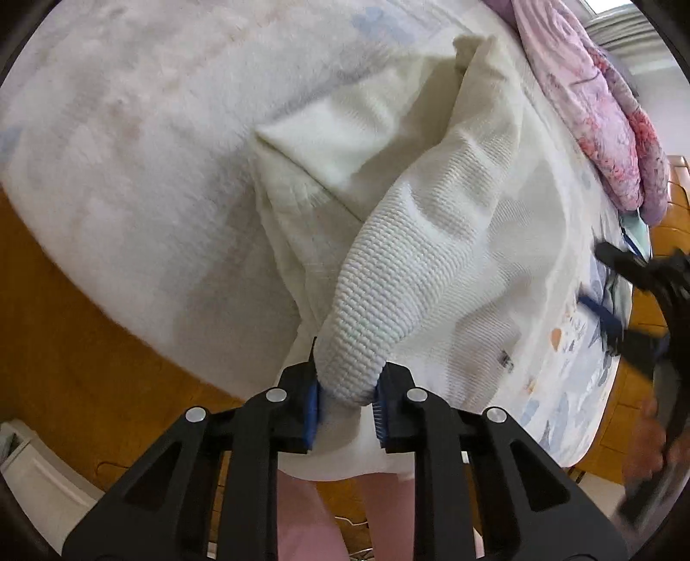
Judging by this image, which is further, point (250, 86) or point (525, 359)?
point (525, 359)

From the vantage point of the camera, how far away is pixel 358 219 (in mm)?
193

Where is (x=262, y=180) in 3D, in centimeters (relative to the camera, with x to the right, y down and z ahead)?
(-6.3, -7.3, 18.1)

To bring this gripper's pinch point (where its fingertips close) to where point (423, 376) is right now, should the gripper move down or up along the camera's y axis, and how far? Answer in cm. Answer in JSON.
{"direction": "down", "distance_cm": 5.3}

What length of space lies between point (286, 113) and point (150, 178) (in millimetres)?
129

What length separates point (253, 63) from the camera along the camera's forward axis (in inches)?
7.16

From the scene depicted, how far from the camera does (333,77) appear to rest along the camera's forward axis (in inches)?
8.26

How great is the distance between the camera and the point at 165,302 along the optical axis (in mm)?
167

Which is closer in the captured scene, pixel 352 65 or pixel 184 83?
pixel 184 83

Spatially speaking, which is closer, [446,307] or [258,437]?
[258,437]

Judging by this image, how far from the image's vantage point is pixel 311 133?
18.8cm

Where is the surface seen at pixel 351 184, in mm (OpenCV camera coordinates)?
(3, -71, 194)

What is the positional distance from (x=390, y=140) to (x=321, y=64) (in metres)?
0.120

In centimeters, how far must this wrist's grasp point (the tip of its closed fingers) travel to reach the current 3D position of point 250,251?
10.9

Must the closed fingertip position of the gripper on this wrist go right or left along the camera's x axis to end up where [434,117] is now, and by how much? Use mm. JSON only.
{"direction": "right", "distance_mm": 83}

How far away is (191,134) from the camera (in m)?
0.167

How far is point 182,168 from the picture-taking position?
0.167 metres

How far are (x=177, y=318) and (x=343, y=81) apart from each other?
0.865 feet

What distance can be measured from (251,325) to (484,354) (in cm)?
22.8

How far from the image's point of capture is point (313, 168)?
187 millimetres

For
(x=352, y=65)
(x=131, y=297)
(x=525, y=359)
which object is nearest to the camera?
(x=131, y=297)

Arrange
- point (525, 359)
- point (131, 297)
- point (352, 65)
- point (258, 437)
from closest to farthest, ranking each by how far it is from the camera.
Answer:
point (258, 437), point (131, 297), point (352, 65), point (525, 359)

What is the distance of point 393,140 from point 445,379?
0.224 meters

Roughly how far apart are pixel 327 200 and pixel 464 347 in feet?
0.609

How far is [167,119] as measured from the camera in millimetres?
157

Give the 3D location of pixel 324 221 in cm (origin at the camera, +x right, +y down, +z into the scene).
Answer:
(-1.6, -4.0, 18.4)

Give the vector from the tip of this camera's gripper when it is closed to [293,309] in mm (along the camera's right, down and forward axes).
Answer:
(-42, -11, 72)
